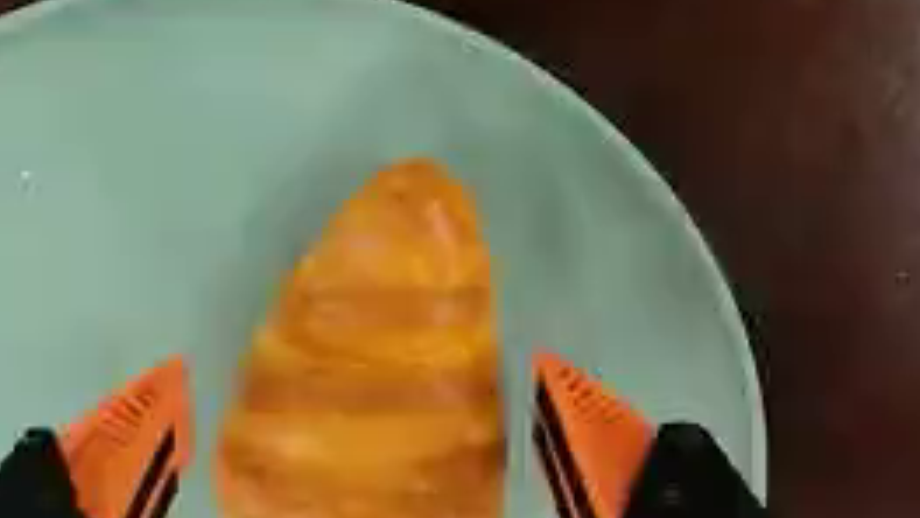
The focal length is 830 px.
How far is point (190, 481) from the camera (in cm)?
21.7
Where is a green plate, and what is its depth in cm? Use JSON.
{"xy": [78, 201], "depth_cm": 19.5}
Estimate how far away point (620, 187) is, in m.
0.183
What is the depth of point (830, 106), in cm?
19.5
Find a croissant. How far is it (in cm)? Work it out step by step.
Location: (358, 477)
Edges: (222, 444), (501, 444)
Apparent size = 501 - 222 = 279 px
True size ≈ 6.2 cm
Distance = focal length · true size / apparent size = 830 · 6.2 / 279 = 18.4 cm
